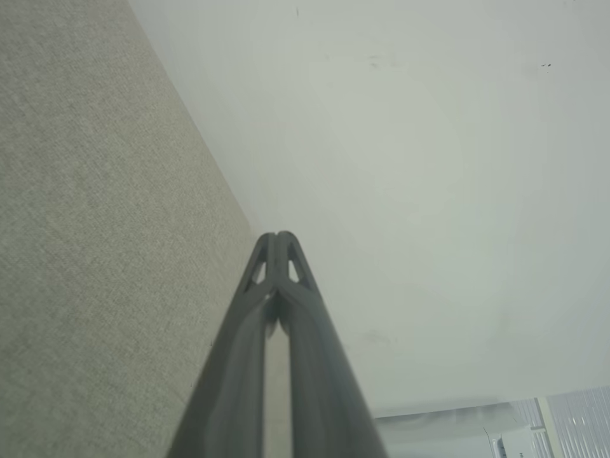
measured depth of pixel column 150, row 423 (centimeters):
18.8
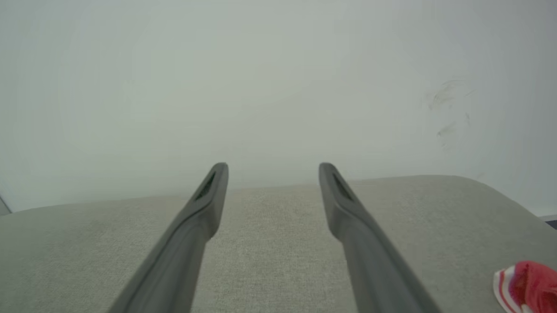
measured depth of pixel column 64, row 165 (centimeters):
66.2
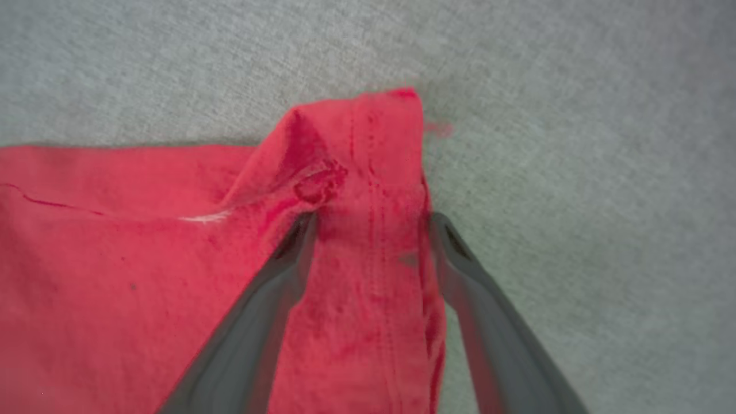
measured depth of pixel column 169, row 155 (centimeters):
9.8
